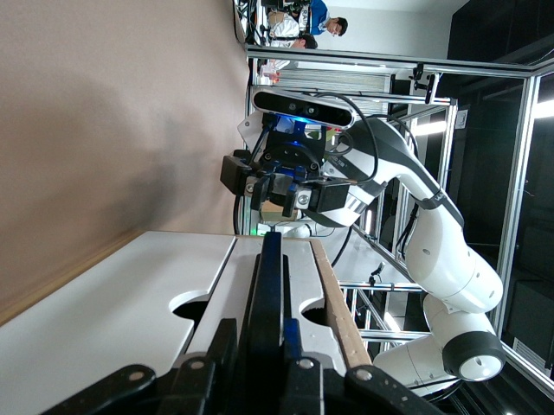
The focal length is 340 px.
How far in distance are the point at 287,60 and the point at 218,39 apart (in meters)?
0.60

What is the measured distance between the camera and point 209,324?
0.19 metres

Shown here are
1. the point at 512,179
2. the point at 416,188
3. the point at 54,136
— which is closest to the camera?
the point at 54,136

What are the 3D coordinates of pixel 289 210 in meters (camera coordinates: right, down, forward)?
(0.011, -0.001, 0.367)

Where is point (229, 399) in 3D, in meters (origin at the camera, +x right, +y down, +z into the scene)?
(-0.020, 0.074, 0.131)

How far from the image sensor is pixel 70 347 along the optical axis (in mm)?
165

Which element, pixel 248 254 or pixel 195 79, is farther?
pixel 195 79

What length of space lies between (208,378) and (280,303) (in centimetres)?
5.0

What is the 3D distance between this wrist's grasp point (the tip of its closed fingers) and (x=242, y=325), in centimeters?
2.7

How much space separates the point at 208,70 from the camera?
0.69 meters

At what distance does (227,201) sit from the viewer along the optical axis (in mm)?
1074

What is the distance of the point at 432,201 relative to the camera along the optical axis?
55.5 cm

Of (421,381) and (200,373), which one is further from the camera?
(421,381)

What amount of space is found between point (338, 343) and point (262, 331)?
65mm

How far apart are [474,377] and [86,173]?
0.67 meters

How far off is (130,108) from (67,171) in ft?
0.41

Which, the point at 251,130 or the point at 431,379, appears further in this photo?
the point at 431,379

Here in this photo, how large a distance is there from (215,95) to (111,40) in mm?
498

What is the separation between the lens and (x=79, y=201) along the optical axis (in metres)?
0.26

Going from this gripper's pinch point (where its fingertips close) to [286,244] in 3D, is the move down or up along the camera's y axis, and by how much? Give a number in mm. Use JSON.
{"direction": "up", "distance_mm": 28}

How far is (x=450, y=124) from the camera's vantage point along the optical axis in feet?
6.51

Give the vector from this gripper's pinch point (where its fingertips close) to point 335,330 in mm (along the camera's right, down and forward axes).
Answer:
(43, 7, 31)

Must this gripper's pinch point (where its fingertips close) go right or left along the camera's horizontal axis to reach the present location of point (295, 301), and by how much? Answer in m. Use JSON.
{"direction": "right", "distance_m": 0.021}

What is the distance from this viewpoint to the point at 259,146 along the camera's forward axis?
0.39m

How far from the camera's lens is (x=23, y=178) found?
20.4 cm

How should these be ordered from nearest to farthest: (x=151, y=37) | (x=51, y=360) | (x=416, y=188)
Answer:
1. (x=51, y=360)
2. (x=151, y=37)
3. (x=416, y=188)

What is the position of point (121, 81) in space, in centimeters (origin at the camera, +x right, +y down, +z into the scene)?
(-15.3, -12.6, 32.2)
